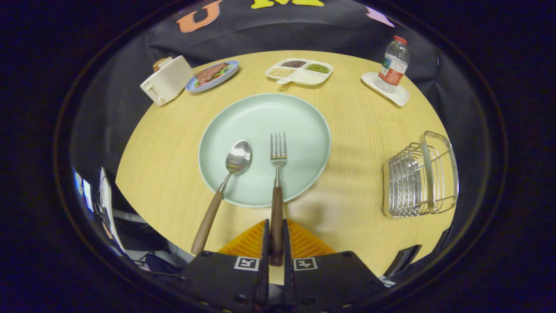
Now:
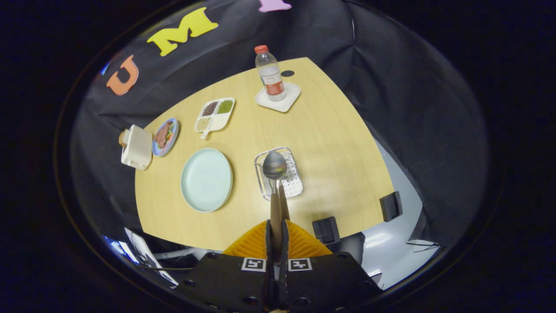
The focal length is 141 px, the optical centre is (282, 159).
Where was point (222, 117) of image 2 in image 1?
[312, 75]
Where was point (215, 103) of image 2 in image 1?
[302, 62]
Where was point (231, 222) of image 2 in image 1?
hidden
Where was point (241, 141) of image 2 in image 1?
[342, 110]
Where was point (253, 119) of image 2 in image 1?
[358, 94]
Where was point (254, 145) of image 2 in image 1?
[362, 123]
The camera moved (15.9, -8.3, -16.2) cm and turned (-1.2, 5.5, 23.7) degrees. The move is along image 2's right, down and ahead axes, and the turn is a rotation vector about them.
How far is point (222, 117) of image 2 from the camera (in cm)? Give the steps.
Match in image 1: (312, 75)
Lens distortion: too large to triangulate
Depth ≈ 43.5 cm
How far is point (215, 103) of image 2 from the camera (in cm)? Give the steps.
Match in image 1: (302, 62)
Lens distortion: too large to triangulate
Depth ≈ 47.1 cm
